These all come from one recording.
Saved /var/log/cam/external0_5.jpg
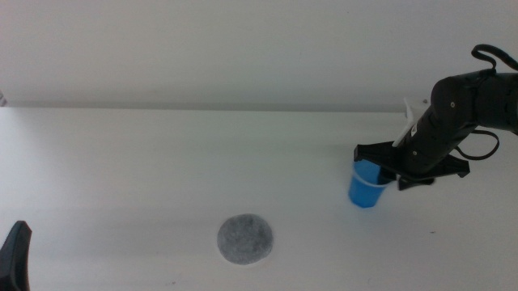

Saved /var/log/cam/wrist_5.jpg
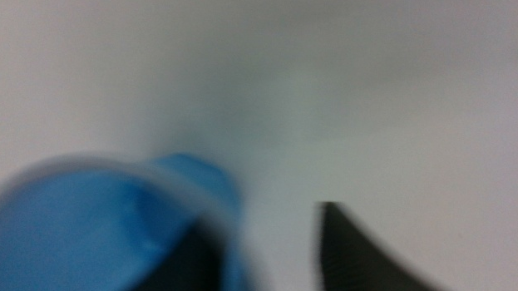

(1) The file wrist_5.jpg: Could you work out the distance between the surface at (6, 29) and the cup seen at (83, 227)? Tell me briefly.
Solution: About 0.09m apart.
